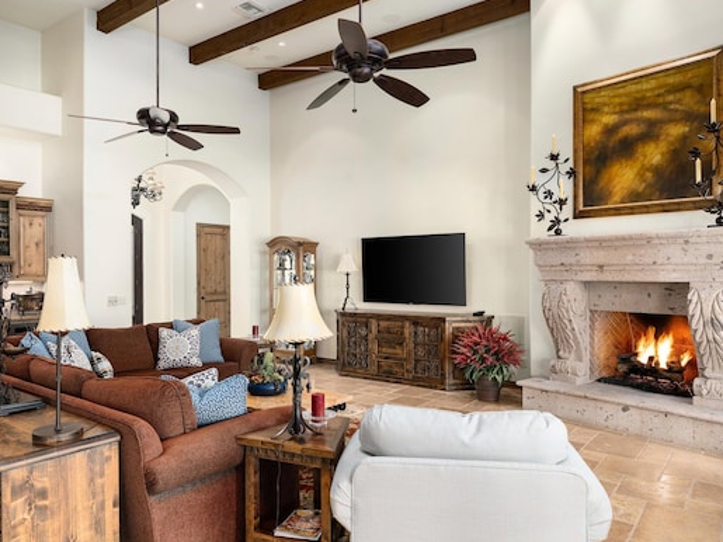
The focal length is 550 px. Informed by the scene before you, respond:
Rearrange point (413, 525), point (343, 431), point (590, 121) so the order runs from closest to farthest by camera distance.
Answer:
point (413, 525) < point (343, 431) < point (590, 121)

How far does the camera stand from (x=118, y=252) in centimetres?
641

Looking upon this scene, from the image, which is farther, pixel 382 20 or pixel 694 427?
pixel 382 20

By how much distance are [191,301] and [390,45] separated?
5.63 meters

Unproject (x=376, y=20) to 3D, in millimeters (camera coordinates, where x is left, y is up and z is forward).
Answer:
(-178, 2930, 6426)

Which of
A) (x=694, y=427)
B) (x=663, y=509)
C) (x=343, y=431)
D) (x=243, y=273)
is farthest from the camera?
(x=243, y=273)

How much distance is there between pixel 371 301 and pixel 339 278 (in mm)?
694

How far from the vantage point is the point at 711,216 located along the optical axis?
442 centimetres

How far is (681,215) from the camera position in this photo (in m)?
4.54

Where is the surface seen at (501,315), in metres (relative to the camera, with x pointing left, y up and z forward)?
(-1.57, -0.49, 6.22)

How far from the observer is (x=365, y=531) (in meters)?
1.93

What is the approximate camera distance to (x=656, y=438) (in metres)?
4.41

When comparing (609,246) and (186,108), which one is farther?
(186,108)

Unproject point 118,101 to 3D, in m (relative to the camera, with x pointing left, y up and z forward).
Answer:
(2.87, 2.00, 6.43)

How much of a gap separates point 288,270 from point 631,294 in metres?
4.46

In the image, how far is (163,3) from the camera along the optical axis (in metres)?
5.51

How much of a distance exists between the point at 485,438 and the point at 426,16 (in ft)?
18.7

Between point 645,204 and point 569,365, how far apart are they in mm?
1569

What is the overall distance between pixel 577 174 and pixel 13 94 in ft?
19.6

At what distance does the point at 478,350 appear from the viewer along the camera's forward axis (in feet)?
18.6

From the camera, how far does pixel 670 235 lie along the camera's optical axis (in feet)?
14.2

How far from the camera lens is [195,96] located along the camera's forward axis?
735 centimetres

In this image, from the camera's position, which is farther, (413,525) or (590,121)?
(590,121)
